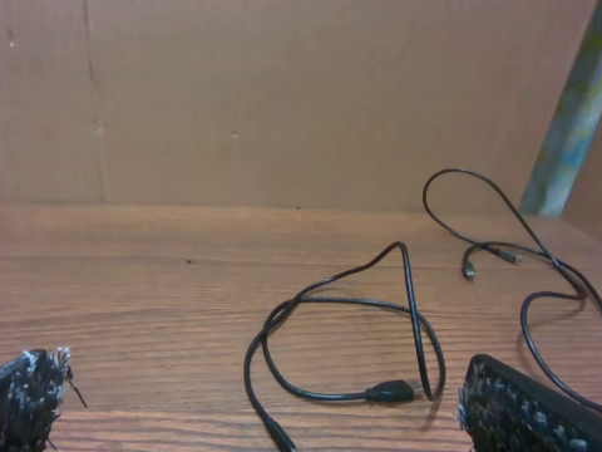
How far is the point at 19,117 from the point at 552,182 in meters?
0.829

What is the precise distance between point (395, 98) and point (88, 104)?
0.431 metres

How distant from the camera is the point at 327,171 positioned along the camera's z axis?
0.622 meters

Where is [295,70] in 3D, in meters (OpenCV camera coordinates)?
(-0.009, -0.212, 0.556)

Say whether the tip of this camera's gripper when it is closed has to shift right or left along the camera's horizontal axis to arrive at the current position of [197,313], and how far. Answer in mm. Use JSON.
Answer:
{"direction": "left", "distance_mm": 92}

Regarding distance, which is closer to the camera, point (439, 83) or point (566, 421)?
point (566, 421)

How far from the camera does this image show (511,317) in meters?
0.434

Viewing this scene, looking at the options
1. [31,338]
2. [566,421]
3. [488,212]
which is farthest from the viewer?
[488,212]

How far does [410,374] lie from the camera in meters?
0.346

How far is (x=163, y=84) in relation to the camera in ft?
1.774

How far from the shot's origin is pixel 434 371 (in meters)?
0.352

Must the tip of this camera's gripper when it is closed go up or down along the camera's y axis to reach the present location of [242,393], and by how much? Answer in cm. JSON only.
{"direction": "down", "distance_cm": 9.4}

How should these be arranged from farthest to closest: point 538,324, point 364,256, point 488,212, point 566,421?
point 488,212 > point 364,256 > point 538,324 > point 566,421

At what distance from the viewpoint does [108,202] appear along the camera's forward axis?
597 millimetres

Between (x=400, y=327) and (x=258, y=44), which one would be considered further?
(x=258, y=44)

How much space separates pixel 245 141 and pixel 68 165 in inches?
10.30

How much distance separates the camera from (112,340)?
34.2 cm

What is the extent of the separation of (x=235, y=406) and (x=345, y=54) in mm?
460

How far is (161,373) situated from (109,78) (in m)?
0.409

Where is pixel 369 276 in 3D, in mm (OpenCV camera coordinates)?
(77, 58, 477)

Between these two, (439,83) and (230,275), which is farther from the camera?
(439,83)

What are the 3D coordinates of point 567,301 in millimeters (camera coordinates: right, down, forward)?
(292, 83, 471)

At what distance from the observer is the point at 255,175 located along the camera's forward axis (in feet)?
2.002

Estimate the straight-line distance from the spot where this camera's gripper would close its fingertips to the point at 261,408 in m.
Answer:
0.223

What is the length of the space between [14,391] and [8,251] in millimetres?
478

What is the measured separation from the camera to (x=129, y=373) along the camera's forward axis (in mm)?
312

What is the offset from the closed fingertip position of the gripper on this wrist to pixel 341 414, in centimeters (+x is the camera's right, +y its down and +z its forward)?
(3.7, 10.4, 20.7)
